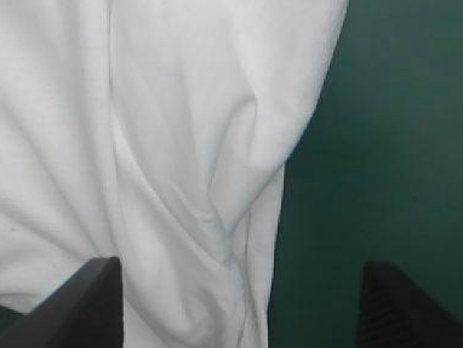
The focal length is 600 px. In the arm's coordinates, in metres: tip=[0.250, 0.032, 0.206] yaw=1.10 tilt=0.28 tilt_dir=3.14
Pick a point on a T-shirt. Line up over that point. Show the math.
T-shirt: at (198, 246)
Spot straight below the gripper: (275, 191)
Error right in the image ≈ -0.025 m
Error up in the image ≈ -0.015 m
Image right, in the arm's axes = (cos(yaw), sin(yaw)) = (cos(1.10), sin(1.10)) = (0.454, 0.891)
Image up, in the arm's axes = (-sin(yaw), cos(yaw)) = (-0.891, 0.454)
Move = error right × image right + error up × image up = -0.025 × (0.454, 0.891) + (-0.015) × (-0.891, 0.454) = (0.002, -0.029) m
Goal = tip + move = (0.250, 0.032) + (0.002, -0.029) = (0.252, 0.003) m
Distance to move = √(0.002² + (-0.029)²) = 0.029 m
Lined up to begin with (within 0.02 m)? 0.029 ≥ 0.02, so no
